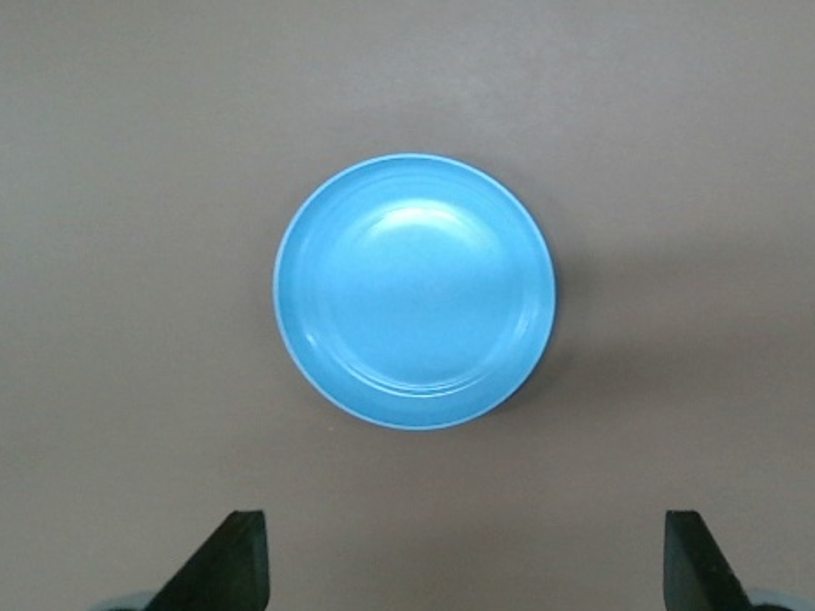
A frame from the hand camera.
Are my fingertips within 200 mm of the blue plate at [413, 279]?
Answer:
nope
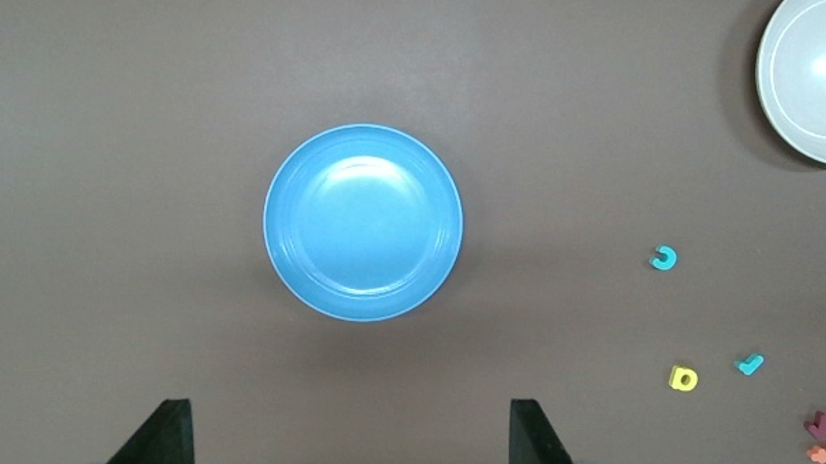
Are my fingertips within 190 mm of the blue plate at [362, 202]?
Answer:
nope
